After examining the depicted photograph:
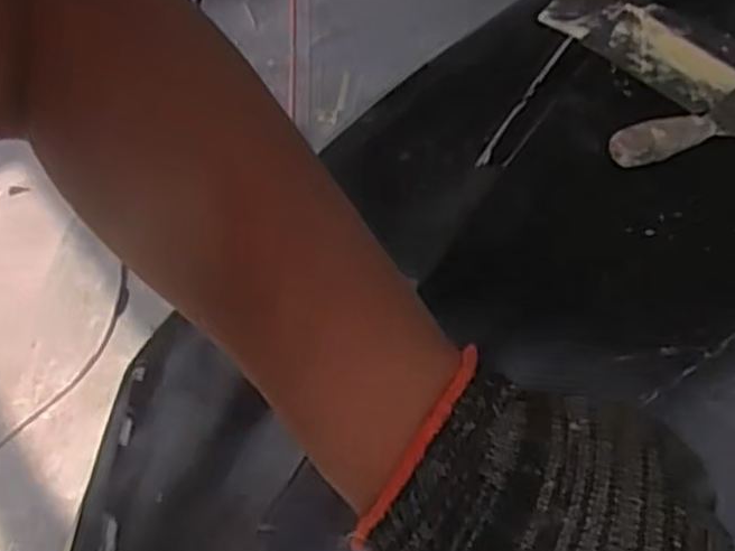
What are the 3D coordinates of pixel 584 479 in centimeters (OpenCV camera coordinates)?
(6.2, 5.8, 24.2)

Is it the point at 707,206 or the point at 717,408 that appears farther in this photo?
the point at 707,206

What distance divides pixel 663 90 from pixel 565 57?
0.090 m

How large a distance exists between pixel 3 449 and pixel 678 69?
1285 mm

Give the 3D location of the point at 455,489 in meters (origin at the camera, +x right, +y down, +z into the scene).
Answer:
(0.025, 0.062, 0.245)

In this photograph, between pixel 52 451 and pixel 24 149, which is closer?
pixel 52 451

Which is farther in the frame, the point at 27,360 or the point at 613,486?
the point at 27,360

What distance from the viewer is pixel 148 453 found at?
0.589 m

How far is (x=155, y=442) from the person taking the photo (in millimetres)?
592

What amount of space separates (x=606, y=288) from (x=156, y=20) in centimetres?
41.4

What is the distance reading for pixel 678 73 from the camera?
0.696 metres

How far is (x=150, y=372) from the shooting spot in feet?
1.961

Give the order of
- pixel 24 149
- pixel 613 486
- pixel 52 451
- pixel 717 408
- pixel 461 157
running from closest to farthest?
pixel 613 486 < pixel 717 408 < pixel 461 157 < pixel 52 451 < pixel 24 149

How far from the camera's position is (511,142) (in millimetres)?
667

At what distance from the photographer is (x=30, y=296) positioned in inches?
63.10

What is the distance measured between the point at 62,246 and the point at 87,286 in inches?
4.54

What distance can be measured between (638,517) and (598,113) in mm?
494

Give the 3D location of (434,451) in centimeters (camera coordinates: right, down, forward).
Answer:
(2.0, 5.2, 25.0)

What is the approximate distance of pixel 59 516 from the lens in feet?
4.703

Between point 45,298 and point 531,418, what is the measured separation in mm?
1506

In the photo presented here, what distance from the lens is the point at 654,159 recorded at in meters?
0.631

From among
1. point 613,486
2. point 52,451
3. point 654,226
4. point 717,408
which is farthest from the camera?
point 52,451

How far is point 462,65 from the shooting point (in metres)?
0.796
